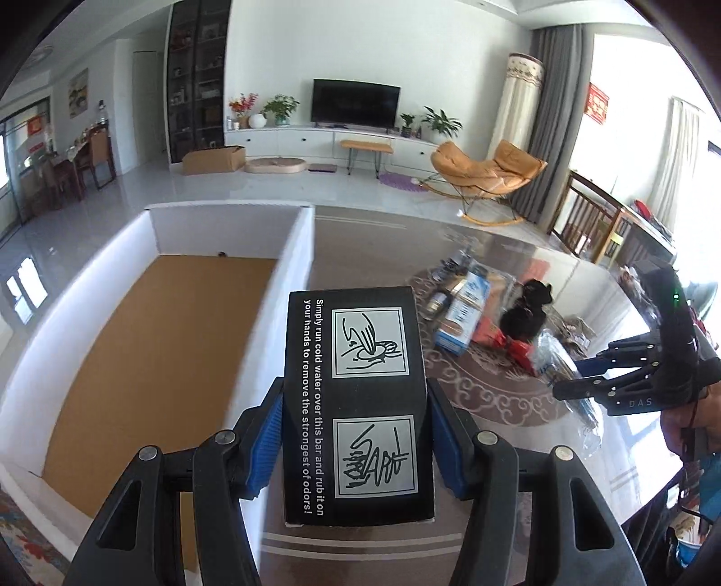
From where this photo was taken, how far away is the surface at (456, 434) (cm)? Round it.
~7 centimetres.

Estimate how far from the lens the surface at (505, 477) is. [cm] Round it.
~5 centimetres.

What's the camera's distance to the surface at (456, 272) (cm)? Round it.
~45 centimetres.

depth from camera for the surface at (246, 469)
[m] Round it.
~0.06 metres.

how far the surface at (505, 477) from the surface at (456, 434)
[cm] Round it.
~2 centimetres.

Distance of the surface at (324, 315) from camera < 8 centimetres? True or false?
False.

